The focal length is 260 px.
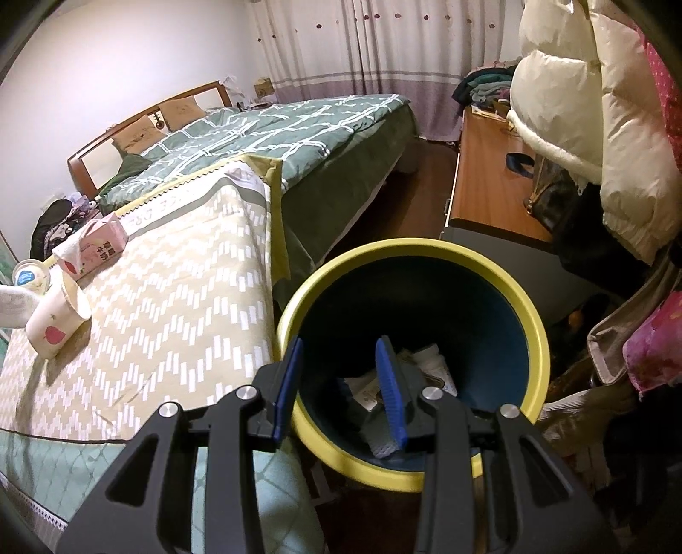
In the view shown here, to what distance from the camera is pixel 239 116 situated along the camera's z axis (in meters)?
1.86

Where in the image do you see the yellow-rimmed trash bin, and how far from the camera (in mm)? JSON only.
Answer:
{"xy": [426, 247], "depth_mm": 259}

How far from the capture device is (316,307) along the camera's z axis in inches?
9.70

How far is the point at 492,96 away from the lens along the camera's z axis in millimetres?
1248

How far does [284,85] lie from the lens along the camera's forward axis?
2.55 metres

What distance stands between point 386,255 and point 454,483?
0.24 meters

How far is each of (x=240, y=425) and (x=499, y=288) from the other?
0.814ft

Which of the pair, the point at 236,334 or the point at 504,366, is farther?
the point at 504,366

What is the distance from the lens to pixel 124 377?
0.14m

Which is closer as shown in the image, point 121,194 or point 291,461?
point 291,461

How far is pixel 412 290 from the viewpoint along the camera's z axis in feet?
0.95

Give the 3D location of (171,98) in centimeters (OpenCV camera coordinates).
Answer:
(-169.1, -183.9, 176.8)

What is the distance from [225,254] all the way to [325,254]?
74.0cm

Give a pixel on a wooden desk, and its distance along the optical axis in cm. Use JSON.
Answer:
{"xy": [490, 183], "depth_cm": 58.9}

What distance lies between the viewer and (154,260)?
0.772 feet

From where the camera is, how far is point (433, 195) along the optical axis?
168.0 cm

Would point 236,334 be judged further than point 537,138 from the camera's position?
No

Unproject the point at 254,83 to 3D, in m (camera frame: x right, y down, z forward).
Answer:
(-1.099, -2.590, 2.606)

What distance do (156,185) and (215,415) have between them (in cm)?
130.9
